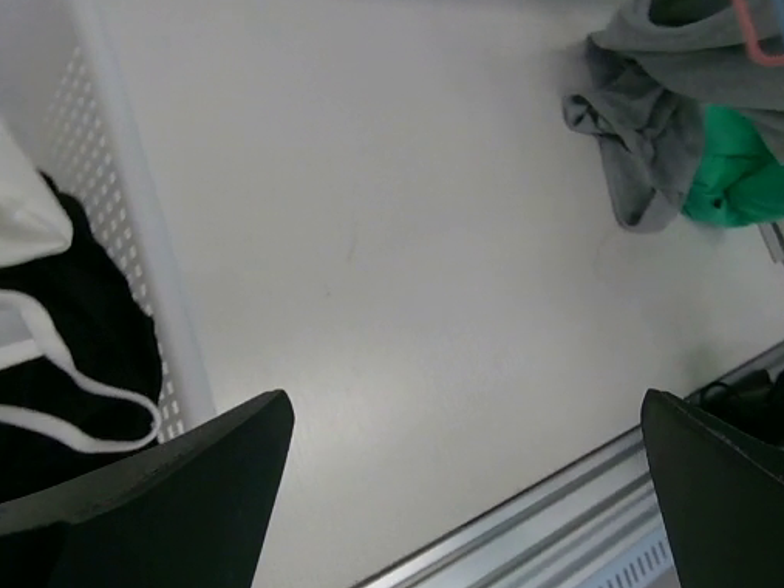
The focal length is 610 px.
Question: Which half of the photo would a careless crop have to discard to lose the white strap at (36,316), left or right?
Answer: Left

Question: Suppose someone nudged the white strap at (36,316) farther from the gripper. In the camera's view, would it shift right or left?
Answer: Left

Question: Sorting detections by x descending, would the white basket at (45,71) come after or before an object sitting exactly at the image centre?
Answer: After

